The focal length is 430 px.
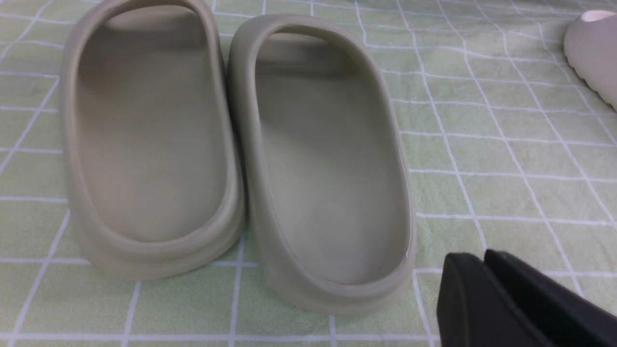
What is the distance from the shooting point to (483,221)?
0.274 meters

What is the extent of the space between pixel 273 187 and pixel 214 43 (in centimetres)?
10.5

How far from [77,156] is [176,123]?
2.56 inches

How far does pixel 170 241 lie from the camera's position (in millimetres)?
204

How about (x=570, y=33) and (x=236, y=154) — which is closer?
(x=236, y=154)

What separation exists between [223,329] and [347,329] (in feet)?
0.195

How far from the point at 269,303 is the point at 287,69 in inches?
7.09

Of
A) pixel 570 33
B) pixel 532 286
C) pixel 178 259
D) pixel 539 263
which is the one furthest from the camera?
pixel 570 33

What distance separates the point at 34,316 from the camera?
0.200m

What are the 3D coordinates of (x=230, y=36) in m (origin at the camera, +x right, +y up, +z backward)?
(-0.072, 0.128, -0.391)

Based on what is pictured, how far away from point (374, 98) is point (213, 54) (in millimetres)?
104

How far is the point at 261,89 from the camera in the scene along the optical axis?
30.8 centimetres

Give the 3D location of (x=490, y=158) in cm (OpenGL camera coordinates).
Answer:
(13.1, 1.5, -31.8)

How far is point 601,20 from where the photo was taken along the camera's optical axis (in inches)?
16.35

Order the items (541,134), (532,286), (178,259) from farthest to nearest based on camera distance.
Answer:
(541,134) > (178,259) > (532,286)

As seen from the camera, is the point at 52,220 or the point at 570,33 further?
the point at 570,33

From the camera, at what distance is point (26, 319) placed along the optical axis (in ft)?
0.651

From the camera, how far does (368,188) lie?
0.830 feet

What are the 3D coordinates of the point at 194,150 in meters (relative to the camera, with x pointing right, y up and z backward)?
(-0.068, 0.017, -0.256)

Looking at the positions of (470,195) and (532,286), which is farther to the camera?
(470,195)

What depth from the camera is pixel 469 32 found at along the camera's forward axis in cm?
44.3

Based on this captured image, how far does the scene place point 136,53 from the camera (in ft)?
1.001

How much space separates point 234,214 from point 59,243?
9.3cm
